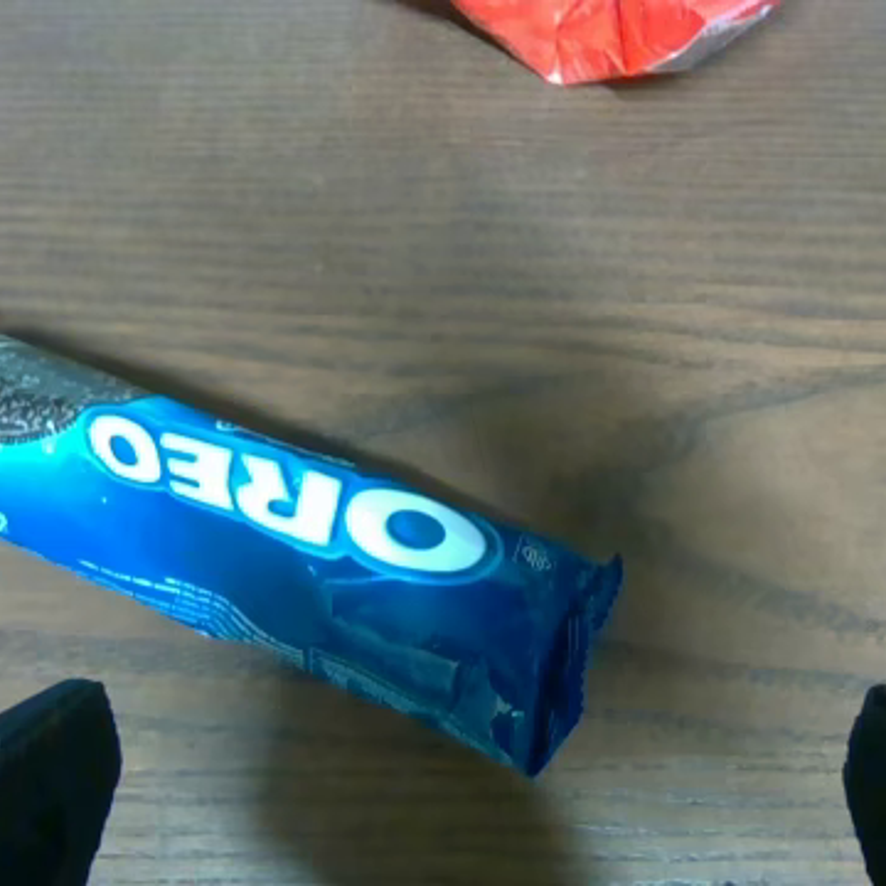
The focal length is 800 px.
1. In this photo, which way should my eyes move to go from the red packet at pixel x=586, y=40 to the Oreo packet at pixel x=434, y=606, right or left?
left
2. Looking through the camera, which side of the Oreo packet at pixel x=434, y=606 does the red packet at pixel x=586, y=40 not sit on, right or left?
left
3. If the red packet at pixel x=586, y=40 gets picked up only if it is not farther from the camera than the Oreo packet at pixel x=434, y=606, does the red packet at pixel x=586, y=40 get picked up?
no
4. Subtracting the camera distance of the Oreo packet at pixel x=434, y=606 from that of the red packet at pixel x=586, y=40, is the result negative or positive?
positive
